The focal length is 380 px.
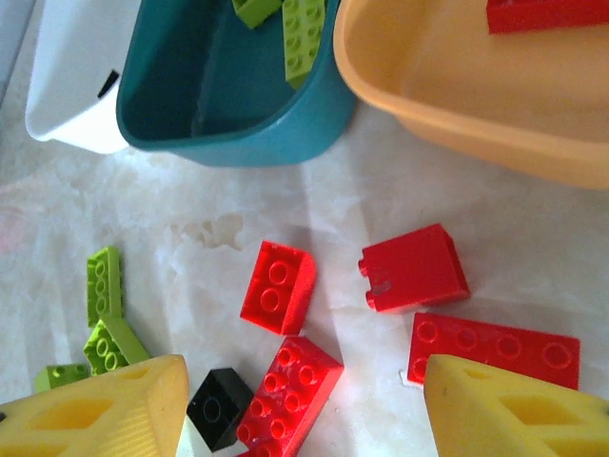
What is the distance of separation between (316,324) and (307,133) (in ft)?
0.356

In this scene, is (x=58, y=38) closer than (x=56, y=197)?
Yes

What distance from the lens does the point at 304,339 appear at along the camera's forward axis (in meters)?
0.214

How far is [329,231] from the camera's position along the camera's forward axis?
0.749 feet

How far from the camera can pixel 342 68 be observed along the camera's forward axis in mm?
168

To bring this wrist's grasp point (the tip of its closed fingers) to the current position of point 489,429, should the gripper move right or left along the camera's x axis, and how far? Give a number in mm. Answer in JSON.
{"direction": "right", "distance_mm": 31}

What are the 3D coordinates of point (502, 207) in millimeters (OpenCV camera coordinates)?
(97, -12, 182)

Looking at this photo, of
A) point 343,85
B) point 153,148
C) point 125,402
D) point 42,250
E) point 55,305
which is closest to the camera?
point 125,402

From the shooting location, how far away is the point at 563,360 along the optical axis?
0.457 ft

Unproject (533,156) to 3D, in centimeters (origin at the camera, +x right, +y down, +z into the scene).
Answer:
(8.6, -2.9, 14.0)

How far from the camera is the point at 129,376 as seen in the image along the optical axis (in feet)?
0.254

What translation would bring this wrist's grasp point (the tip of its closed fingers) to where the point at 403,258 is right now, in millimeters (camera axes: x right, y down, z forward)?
(44, -24, 76)

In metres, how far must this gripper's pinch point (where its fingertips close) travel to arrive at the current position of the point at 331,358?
0.119

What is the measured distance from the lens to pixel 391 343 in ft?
0.639

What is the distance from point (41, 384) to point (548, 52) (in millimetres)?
404

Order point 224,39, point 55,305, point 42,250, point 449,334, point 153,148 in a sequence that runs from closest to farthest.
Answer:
1. point 449,334
2. point 153,148
3. point 224,39
4. point 55,305
5. point 42,250

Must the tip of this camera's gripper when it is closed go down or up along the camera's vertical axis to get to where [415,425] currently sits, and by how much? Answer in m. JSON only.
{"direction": "down", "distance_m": 0.058}

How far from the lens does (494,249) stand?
0.591 ft

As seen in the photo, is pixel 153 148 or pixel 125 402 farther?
pixel 153 148

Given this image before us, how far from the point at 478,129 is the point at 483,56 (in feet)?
0.314

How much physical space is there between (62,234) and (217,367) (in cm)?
25.6

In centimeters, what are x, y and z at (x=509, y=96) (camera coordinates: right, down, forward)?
(10.4, -6.9, 18.9)

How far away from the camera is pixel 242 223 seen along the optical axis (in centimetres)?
26.5

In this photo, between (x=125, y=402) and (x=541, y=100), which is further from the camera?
(x=541, y=100)

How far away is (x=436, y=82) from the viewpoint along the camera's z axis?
0.210m

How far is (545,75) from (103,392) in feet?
0.724

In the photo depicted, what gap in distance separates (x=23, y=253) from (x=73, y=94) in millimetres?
190
